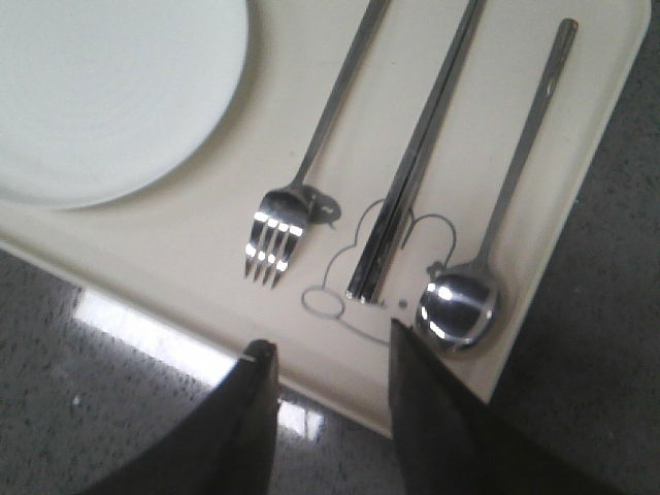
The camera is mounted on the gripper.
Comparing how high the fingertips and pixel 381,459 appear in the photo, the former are higher.
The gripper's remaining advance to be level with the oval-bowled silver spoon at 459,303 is 11.2 cm.
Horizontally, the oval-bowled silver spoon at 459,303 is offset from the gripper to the right.
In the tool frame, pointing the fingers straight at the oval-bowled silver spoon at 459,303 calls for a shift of 5.7 cm right and 4.1 cm down.
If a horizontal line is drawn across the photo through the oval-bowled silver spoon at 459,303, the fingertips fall below it.
